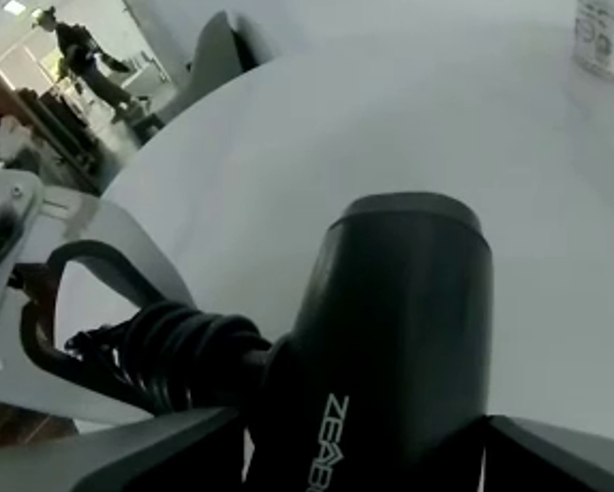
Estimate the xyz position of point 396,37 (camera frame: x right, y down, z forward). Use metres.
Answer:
(0.112, -0.284, 0.382)

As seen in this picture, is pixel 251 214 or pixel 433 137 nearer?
pixel 433 137

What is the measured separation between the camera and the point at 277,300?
0.694 ft

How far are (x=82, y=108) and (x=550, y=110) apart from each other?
4.665m

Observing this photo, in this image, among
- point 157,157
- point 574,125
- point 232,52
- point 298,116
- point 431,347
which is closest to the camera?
point 431,347

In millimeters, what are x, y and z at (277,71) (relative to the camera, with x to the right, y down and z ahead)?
(-49, -252, 443)

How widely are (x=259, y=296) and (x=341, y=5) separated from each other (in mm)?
642

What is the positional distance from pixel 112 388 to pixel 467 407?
0.162m

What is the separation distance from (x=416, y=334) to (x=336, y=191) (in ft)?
0.569

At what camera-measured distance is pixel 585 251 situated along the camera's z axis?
0.457ft

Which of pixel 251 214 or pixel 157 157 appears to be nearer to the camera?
pixel 251 214

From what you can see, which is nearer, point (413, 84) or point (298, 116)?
point (413, 84)

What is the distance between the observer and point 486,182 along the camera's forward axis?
19.5 centimetres

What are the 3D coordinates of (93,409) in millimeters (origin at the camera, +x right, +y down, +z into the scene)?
(-108, 78, 139)

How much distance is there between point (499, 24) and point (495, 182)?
29.4 cm

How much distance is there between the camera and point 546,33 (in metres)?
0.271

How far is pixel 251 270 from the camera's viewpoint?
237mm

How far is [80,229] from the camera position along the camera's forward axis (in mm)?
149

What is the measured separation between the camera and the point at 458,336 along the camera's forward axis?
89mm

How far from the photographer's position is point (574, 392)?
10.8cm

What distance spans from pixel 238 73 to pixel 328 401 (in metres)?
1.231

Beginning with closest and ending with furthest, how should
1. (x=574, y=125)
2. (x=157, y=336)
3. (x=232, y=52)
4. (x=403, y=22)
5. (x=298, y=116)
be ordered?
(x=157, y=336), (x=574, y=125), (x=298, y=116), (x=403, y=22), (x=232, y=52)

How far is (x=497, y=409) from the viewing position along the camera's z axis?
121 mm
